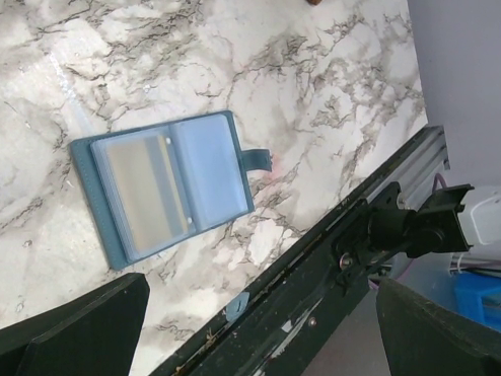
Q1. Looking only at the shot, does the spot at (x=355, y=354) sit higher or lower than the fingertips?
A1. lower

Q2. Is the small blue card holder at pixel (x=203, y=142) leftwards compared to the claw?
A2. yep

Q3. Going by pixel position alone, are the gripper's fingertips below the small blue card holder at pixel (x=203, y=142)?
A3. yep

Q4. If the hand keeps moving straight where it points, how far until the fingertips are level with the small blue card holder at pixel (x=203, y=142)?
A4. 216 mm

